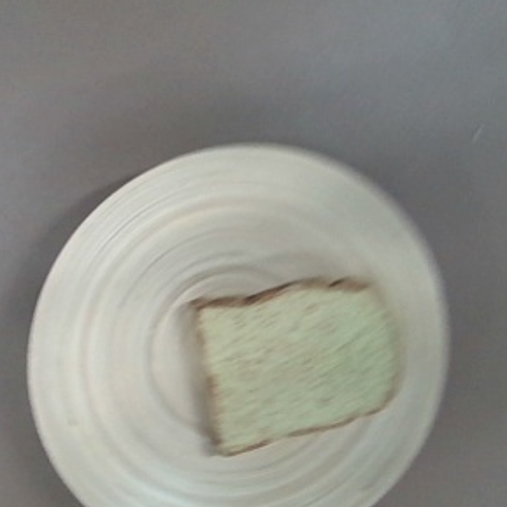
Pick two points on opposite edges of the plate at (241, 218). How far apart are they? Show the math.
Physical size ≈ 31.1 cm
Edge pixels: (53, 465), (420, 239)
Size in the image = √((420 − 53)² + (465 − 239)²) = 431 px
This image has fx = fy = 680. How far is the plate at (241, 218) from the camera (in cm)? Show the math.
Distance from the camera = focal length × physical size / size in the image = 680 × 31.1 / 431 = 49.1 cm
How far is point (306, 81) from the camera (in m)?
0.500
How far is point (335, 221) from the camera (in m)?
0.499
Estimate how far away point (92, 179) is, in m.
0.486
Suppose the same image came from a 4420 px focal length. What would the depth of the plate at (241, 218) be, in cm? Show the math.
Distance from the camera = focal length × physical size / size in the image = 4420 × 31.1 / 431 = 318.9 cm
